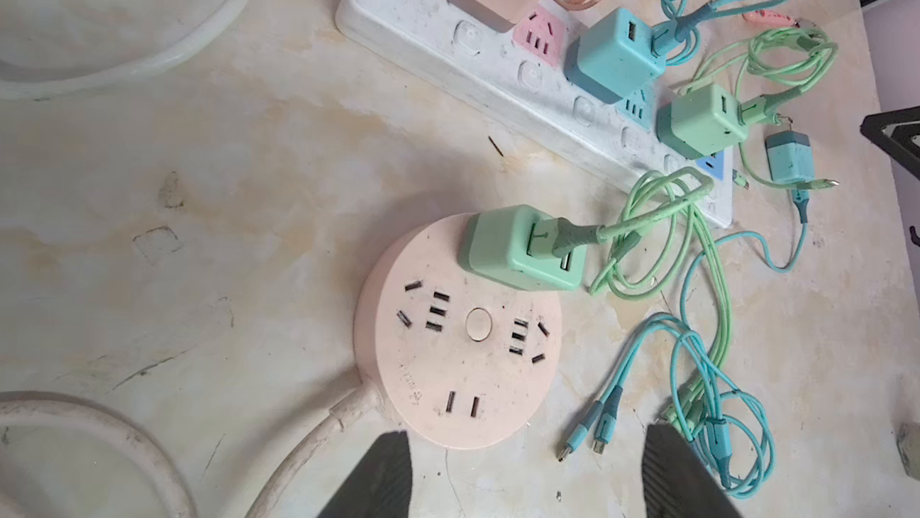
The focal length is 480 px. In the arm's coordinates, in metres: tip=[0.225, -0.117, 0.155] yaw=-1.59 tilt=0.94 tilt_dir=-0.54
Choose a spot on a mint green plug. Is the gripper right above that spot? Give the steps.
Mint green plug: at (504, 255)
Going straight down, the gripper lands at: (345, 403)
Gap right in the image ≈ 0.043 m
Gap up in the image ≈ 0.054 m
Image right, in the arm's axes = (cos(yaw), sin(yaw)) = (cos(-1.59), sin(-1.59)) = (-0.019, -1.000)
Image up, in the arm's axes = (-sin(yaw), cos(yaw)) = (1.000, -0.019)
Move = gap right × image right + gap up × image up = 0.043 × (-0.019, -1.000) + 0.054 × (1.000, -0.019) = (0.053, -0.044) m
Target = tip + move = (0.225, -0.117) + (0.053, -0.044) = (0.278, -0.161) m
Length of the move = √(0.053² + (-0.044)²) = 0.069 m
Lined up (within 0.02 m)? 0.069 ≥ 0.02, so no
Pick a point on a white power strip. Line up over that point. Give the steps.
White power strip: at (396, 13)
Going straight down, the gripper lands at: (345, 403)
Gap right in the image ≈ 0.001 m
Gap up in the image ≈ 0.165 m
Image right, in the arm's axes = (cos(yaw), sin(yaw)) = (cos(-1.59), sin(-1.59)) = (-0.019, -1.000)
Image up, in the arm's axes = (-sin(yaw), cos(yaw)) = (1.000, -0.019)
Move = gap right × image right + gap up × image up = 0.001 × (-0.019, -1.000) + 0.165 × (1.000, -0.019) = (0.165, -0.004) m
Target = tip + move = (0.225, -0.117) + (0.165, -0.004) = (0.390, -0.121) m
Length of the move = √(0.165² + (-0.004)²) = 0.165 m
Lined up before the move (within 0.02 m)? 0.165 ≥ 0.02, so no
